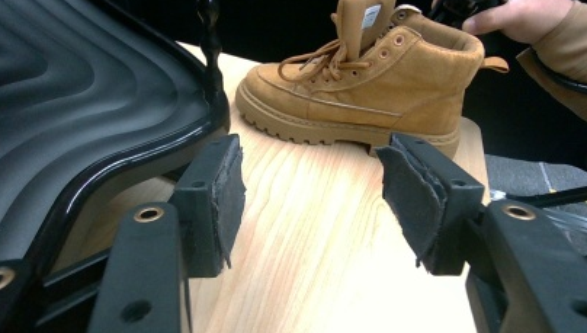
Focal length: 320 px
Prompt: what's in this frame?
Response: A tan lace-up boot sits on a light wood-grain surface in front of two dark gripper jaws, with a black ridged object at left and a person's hand at upper right.

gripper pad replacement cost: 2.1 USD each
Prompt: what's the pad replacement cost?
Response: It's 2.1 USD each.

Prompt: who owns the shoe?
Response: Can't tell who owns it from a photo.

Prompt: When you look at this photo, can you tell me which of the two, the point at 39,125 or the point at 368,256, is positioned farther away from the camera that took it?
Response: the point at 368,256

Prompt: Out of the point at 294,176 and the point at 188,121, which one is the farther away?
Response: the point at 294,176

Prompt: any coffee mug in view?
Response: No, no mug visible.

